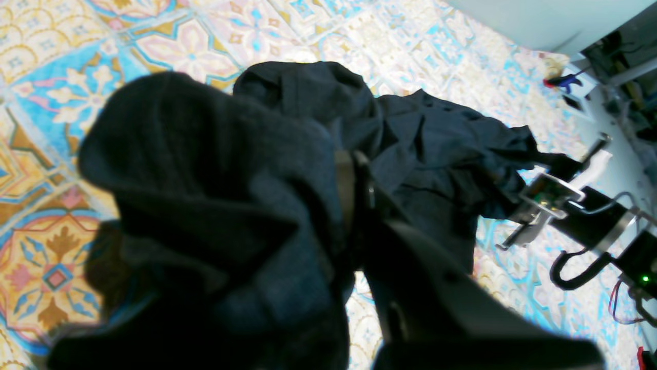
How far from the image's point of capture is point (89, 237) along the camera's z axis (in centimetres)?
18.6

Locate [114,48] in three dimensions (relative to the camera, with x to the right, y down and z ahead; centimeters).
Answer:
(-18.9, -12.0, 23.7)

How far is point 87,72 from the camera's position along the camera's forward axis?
0.724 ft

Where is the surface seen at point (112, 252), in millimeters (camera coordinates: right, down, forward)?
(-151, 44, 189)

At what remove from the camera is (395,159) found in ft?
0.961

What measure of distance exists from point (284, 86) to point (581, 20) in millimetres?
831

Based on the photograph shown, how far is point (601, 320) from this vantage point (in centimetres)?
45.9

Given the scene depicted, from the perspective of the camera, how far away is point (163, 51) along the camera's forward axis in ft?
0.846

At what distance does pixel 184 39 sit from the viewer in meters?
0.272

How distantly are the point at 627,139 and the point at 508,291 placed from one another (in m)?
1.024

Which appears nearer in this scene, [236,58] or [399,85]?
[236,58]

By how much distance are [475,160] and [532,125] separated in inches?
14.44

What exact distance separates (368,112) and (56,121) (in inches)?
10.33

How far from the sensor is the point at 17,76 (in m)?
0.198

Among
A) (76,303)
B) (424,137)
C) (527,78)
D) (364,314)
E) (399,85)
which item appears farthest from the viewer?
(527,78)

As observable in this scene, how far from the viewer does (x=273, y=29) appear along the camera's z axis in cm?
33.2

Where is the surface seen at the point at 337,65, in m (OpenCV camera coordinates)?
(0.005, -0.140, 0.321)

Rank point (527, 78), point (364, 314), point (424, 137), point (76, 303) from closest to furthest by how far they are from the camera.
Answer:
point (76, 303)
point (364, 314)
point (424, 137)
point (527, 78)

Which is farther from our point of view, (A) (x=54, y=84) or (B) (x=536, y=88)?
(B) (x=536, y=88)

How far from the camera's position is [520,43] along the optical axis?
0.713 m

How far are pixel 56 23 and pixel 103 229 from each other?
180 millimetres

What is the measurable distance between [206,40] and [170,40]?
3.4cm

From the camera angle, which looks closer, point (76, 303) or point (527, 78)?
point (76, 303)
